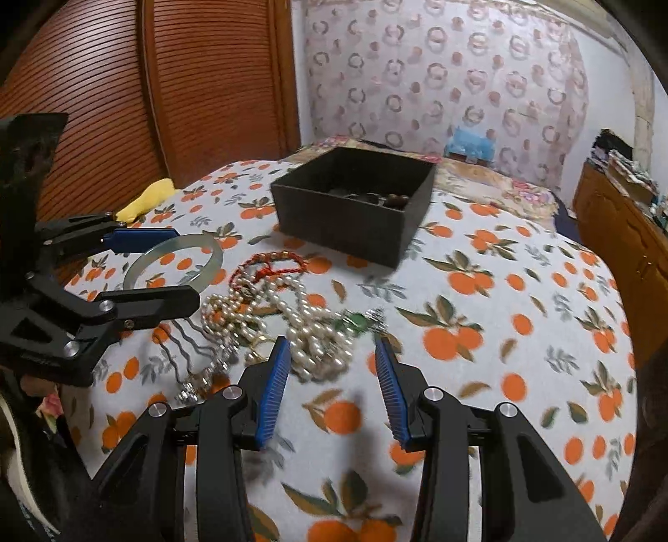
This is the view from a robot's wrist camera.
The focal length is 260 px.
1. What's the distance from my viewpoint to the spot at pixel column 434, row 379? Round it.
6 inches.
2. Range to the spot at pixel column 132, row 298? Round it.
4 inches.
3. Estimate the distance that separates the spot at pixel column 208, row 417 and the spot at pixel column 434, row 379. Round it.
5 inches.
